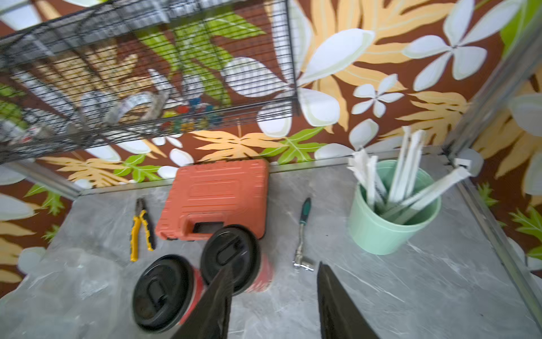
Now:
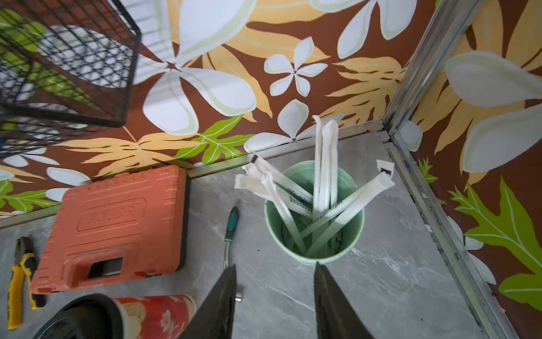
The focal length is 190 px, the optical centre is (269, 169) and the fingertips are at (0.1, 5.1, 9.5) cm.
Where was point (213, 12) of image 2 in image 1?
[334, 54]
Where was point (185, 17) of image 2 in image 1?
[315, 56]
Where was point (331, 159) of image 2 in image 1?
[414, 158]
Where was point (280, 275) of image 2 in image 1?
[346, 257]
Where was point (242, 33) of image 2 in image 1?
[348, 68]
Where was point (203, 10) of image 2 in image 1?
[328, 53]
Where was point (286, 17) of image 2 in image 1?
[382, 60]
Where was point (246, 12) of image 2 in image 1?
[355, 55]
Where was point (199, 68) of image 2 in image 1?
[309, 89]
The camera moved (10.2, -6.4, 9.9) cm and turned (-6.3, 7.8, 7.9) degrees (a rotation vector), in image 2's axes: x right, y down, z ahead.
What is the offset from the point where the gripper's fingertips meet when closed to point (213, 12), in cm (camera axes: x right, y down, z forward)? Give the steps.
Same point in image 1: (334, 54)
Lens distortion: small
Corrected for the turn = (334, 54) rotated by (6.3, -7.8, -7.9) degrees = (292, 21)
Shift in x = 292 − 213 = 79 px
Pixels from centre = 292 − 269 = 23 px
Depth = (focal length × move right − pixels from centre × move ahead) / shift = (190 × 10.2 − 23 × 9.9) / 79 = (1938 − 227.7) / 79 = 1710.3 / 79 = 21.6 cm
Right of the camera ≈ -6.4 cm
Down from the camera ≈ -16.6 cm
Offset = (right, down, depth) − fingertips = (-6.4, -16.6, 21.6) − (0.1, 5.1, 9.5) = (-6.5, -21.7, 12.1) cm
Is that point where the fingertips would close? no
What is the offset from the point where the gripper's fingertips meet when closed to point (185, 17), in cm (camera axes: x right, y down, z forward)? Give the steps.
Same point in image 1: (315, 56)
Lens distortion: small
Corrected for the turn = (315, 56) rotated by (6.3, -7.8, -7.9) degrees = (273, 24)
Shift in x = 273 − 185 = 88 px
Pixels from centre = 273 − 269 = 4 px
Depth = (focal length × move right − pixels from centre × move ahead) / shift = (190 × 10.2 − 4 × 9.9) / 88 = (1938 − 39.6) / 88 = 1898.4 / 88 = 21.6 cm
Right of the camera ≈ -9.7 cm
Down from the camera ≈ -16.0 cm
Offset = (right, down, depth) − fingertips = (-9.7, -16.0, 21.6) − (0.1, 5.1, 9.5) = (-9.8, -21.1, 12.1) cm
Is that point where the fingertips would close? no
